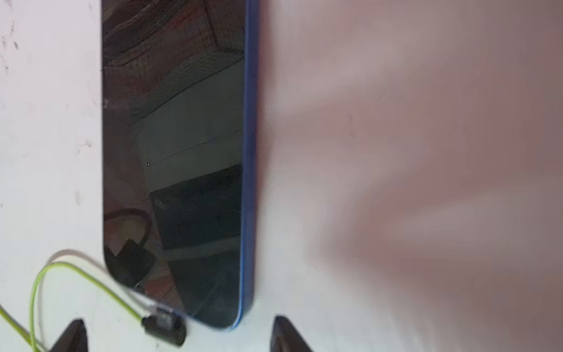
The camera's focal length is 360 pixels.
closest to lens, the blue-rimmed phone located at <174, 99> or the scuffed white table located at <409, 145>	The scuffed white table
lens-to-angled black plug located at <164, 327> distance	15.4 centimetres
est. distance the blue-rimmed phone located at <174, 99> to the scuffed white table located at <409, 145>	8.1 centimetres
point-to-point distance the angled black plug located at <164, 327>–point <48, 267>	9.0 centimetres
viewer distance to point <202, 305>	14.2 centimetres
